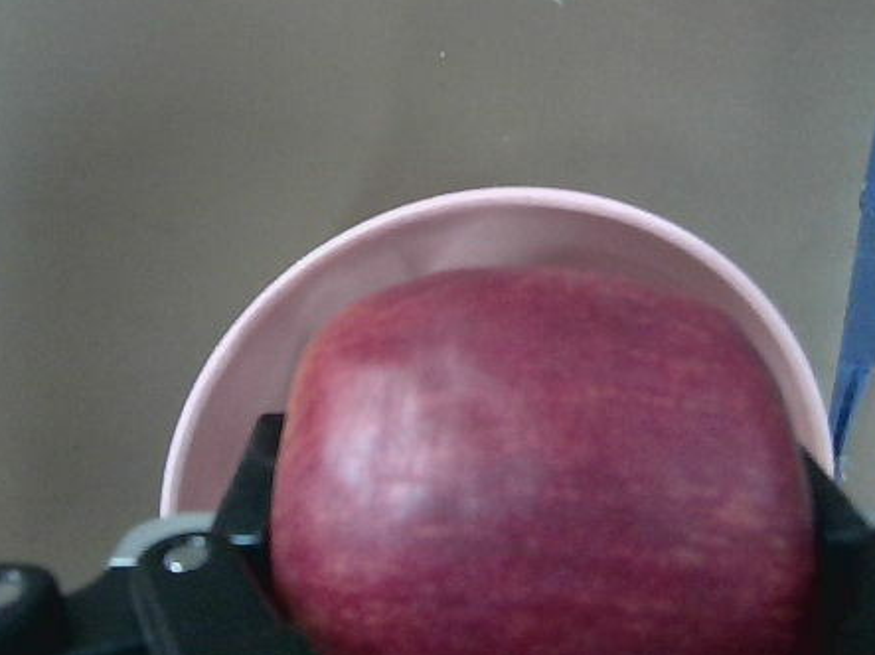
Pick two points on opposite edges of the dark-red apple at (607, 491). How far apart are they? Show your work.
Physical size ≈ 6.8 cm
Edge pixels: (275, 491), (806, 491)
Apparent size = 806 − 275 = 531 px
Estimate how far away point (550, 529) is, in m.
0.106
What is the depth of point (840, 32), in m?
0.212
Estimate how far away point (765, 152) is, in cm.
21.6
